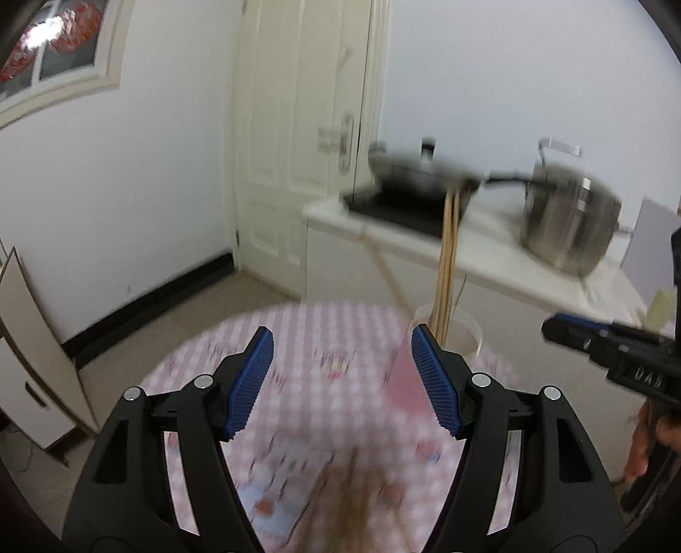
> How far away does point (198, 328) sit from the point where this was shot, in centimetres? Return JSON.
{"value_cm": 122.9}
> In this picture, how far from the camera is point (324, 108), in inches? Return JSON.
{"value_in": 38.7}
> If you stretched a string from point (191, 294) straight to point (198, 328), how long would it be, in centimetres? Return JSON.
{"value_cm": 33.4}
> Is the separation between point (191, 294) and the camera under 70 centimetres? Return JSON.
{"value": false}
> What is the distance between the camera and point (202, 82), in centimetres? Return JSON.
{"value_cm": 107.3}
